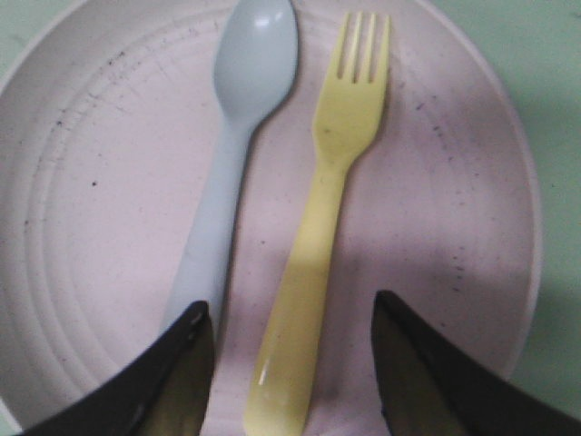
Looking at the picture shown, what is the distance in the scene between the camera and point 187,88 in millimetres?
180

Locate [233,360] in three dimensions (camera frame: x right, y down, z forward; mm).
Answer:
(-22, 55, 161)

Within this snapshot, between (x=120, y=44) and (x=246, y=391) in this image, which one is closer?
(x=246, y=391)

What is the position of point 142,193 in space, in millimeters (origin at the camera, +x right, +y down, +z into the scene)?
(-59, -6, 175)

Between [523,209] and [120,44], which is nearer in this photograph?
[523,209]

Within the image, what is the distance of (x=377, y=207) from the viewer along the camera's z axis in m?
0.166

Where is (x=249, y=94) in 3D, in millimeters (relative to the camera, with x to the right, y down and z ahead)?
(-17, -44, 173)

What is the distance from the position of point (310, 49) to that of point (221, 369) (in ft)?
0.414

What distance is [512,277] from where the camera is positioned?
0.478ft

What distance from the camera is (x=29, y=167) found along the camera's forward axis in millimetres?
174

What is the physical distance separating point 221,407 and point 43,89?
0.138 m

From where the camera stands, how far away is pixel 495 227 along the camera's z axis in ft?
0.504

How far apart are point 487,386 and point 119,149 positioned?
0.156 meters

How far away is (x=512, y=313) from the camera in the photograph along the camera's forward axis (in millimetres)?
142

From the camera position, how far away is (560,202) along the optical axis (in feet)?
0.525

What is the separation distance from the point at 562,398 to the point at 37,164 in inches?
8.24

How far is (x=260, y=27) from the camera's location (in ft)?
0.573

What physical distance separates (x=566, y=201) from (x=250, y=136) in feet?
0.387

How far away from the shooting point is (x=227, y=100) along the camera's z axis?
0.174 meters

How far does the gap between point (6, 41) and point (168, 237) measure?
115 mm
